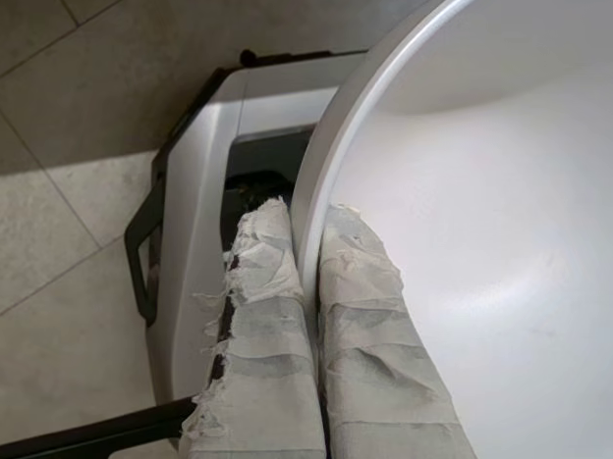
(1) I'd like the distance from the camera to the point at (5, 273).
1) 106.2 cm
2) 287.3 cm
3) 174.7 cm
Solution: 1
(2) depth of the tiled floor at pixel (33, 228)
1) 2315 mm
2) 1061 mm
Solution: 2
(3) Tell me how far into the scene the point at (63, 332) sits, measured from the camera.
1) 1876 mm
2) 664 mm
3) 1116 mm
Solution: 3
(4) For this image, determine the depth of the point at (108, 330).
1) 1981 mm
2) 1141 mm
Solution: 2
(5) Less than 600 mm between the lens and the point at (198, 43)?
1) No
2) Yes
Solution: 1
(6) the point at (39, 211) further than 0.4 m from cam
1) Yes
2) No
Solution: 1
